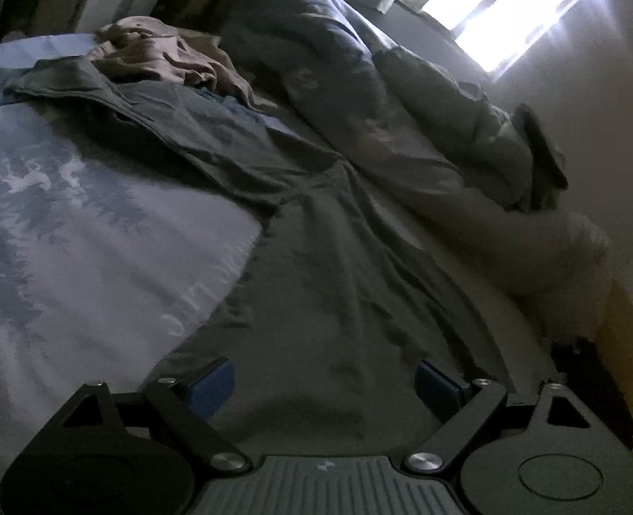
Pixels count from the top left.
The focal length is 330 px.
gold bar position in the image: gold bar not found
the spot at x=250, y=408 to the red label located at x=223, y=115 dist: not found
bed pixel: x=71, y=247
